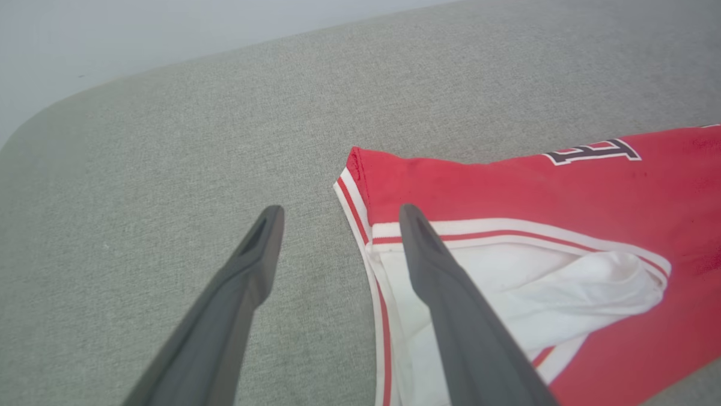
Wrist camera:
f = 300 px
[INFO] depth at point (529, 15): 34.5 centimetres.
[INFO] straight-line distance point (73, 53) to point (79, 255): 47.3 centimetres.
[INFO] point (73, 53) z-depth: 45.8 centimetres.
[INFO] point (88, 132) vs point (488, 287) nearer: Point (488, 287).
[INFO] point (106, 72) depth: 49.9 centimetres.
